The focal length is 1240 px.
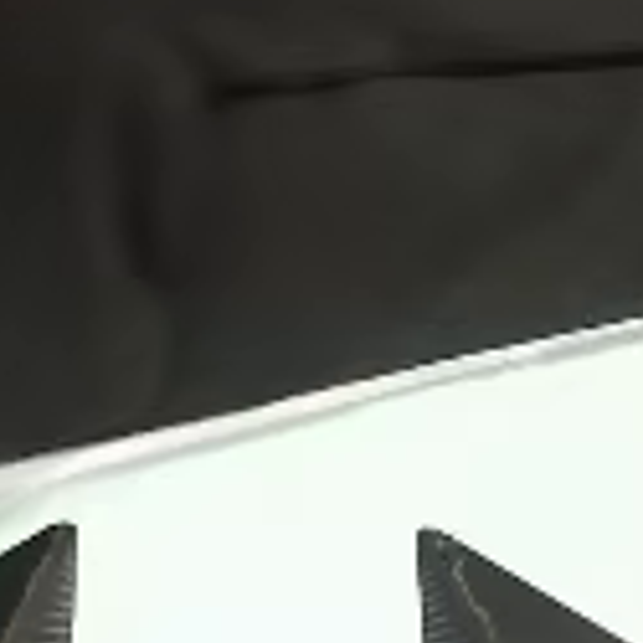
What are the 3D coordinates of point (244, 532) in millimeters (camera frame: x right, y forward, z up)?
(-22, 343, -59)

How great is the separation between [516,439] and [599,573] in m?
0.071

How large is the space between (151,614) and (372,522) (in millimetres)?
81

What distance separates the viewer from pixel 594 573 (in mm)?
449

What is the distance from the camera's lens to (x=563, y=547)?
43.7 cm

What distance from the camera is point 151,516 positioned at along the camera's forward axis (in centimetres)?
32.3

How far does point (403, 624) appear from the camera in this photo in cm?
38.5

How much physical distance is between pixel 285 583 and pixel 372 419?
5.6 centimetres

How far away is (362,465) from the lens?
37.2 centimetres

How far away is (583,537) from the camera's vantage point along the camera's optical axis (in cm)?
44.4

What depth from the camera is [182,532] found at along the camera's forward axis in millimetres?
329

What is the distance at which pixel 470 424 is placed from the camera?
402mm

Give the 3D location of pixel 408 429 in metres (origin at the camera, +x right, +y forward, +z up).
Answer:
(0.027, 0.383, -0.033)

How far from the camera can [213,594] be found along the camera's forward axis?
0.338 metres

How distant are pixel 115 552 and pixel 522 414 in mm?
161

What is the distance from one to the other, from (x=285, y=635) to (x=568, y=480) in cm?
13.2

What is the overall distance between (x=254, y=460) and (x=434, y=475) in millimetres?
73

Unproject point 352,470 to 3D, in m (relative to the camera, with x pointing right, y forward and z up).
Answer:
(0.009, 0.369, -0.045)
